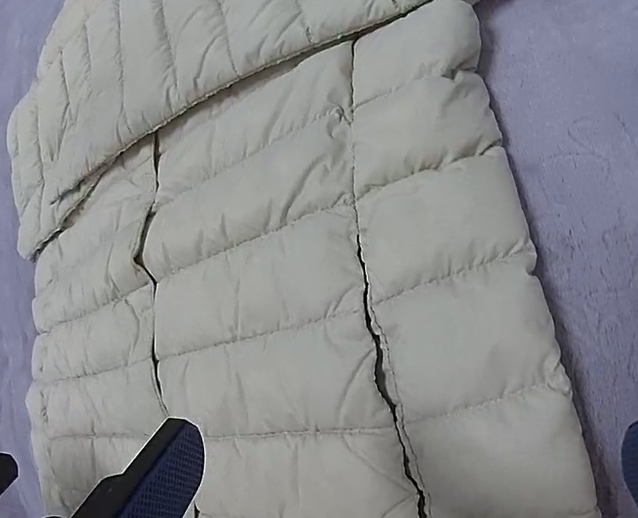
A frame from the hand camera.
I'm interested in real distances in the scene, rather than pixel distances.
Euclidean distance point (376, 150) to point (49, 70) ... 35.5 cm
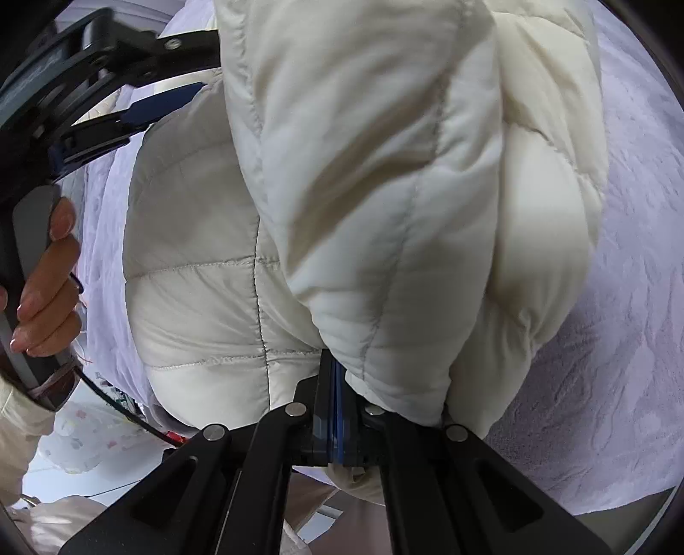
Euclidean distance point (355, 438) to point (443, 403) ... 3.1 cm
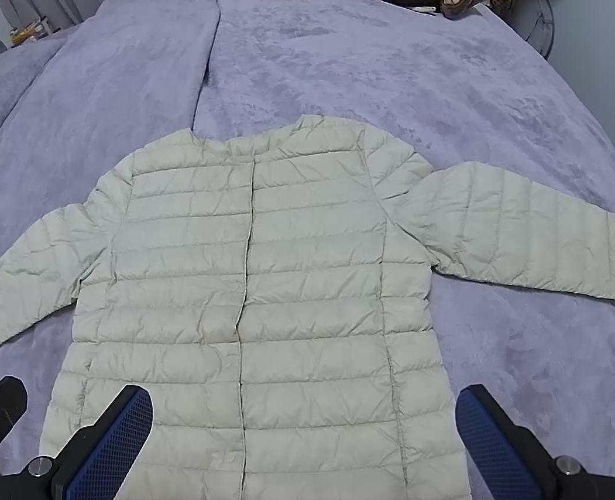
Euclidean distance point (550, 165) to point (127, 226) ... 62.1 cm
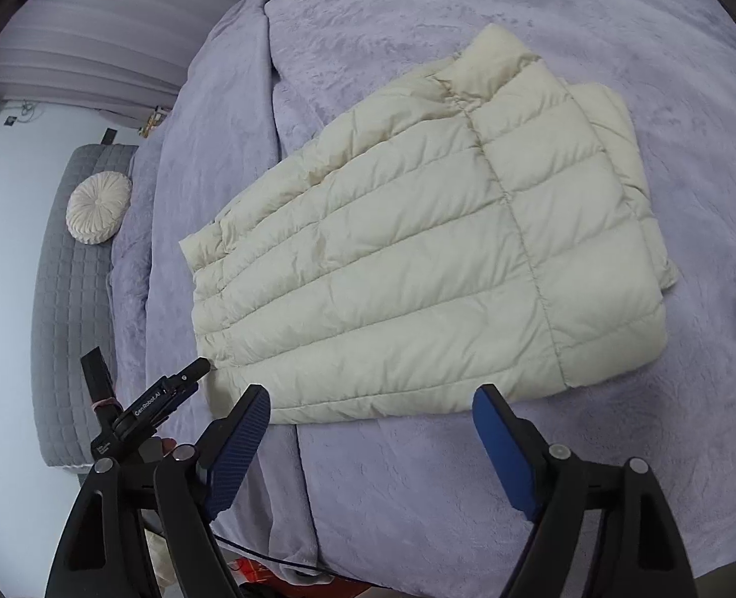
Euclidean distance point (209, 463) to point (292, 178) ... 26.5 cm
